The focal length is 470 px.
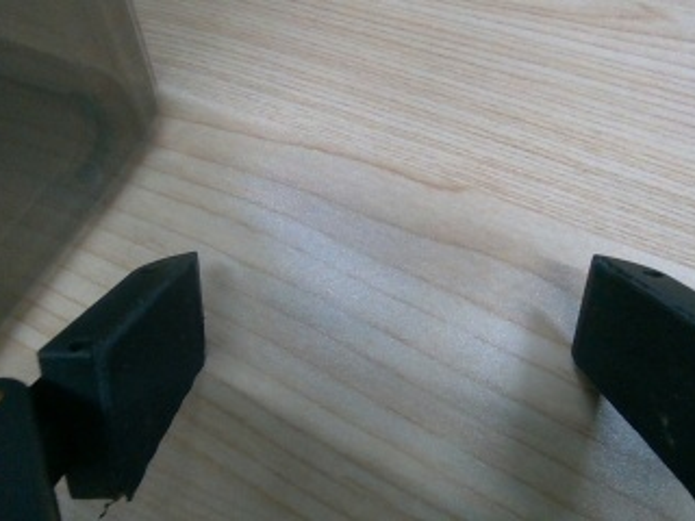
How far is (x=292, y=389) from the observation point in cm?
9.8

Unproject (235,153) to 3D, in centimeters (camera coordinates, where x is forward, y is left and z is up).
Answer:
(12.7, 3.0, 2.9)

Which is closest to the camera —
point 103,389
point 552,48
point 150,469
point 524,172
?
point 103,389

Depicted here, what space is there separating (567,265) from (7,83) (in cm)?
16.4

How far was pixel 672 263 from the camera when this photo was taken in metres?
0.112

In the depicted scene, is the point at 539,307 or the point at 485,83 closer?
the point at 539,307

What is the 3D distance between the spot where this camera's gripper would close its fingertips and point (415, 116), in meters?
0.053

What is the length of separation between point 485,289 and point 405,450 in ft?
0.131

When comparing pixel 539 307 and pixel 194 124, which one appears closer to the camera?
pixel 539 307

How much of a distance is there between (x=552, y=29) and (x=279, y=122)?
0.094 metres

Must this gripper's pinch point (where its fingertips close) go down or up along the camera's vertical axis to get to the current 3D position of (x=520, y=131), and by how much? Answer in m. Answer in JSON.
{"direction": "up", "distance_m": 0.042}

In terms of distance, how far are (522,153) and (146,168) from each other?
0.100 meters

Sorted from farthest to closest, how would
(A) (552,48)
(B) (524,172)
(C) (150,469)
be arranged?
1. (A) (552,48)
2. (B) (524,172)
3. (C) (150,469)

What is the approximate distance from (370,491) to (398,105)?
100mm

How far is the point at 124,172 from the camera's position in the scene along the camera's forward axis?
0.124 m

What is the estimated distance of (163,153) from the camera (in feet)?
0.415

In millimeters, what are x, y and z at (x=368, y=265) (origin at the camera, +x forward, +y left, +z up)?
(111, -5, -1)

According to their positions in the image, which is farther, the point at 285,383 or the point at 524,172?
the point at 524,172

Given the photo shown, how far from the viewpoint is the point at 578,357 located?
3.93 inches

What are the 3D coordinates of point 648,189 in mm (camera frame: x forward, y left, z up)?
(121, -77, 18)

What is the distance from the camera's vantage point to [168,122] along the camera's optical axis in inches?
5.19

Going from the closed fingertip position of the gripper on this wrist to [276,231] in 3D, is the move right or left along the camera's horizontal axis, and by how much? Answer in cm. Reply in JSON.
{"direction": "left", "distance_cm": 2.5}

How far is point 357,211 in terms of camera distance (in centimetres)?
11.8

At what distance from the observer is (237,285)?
10.8cm

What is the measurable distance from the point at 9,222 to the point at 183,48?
0.237ft

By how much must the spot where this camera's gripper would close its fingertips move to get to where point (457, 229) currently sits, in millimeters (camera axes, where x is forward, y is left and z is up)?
(3, -19, 14)

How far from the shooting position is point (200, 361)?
0.327ft
